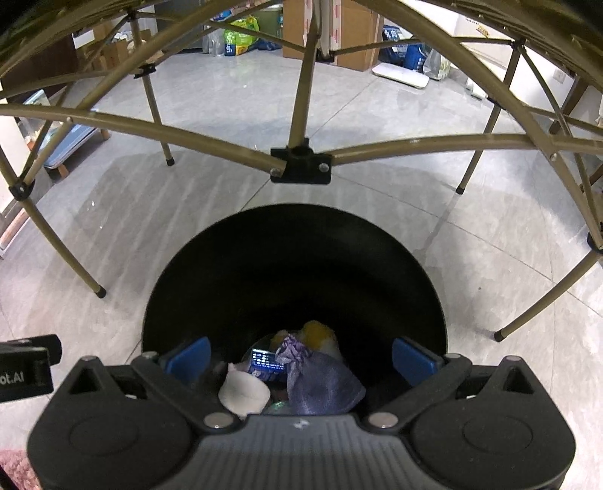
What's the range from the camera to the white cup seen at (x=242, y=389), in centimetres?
32.6 cm
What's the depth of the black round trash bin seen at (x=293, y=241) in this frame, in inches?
10.6 in
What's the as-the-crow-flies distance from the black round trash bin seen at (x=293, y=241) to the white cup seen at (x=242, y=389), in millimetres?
198 mm
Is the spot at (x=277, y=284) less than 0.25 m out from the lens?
no
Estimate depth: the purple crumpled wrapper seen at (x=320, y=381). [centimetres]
32.8 cm
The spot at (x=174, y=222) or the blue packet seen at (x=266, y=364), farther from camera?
the spot at (x=174, y=222)
